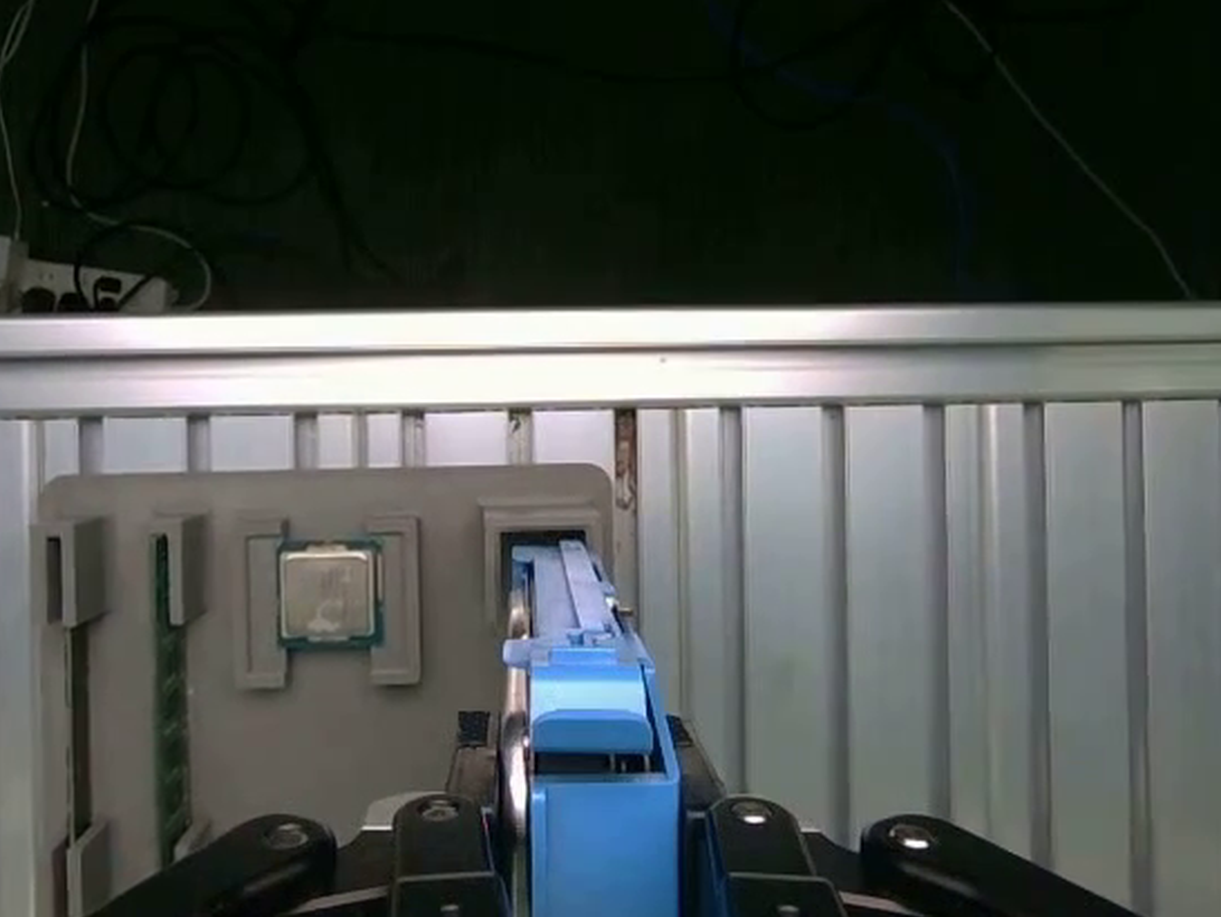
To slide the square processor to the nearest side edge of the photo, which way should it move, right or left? left
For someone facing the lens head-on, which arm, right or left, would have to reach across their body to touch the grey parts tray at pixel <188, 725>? left
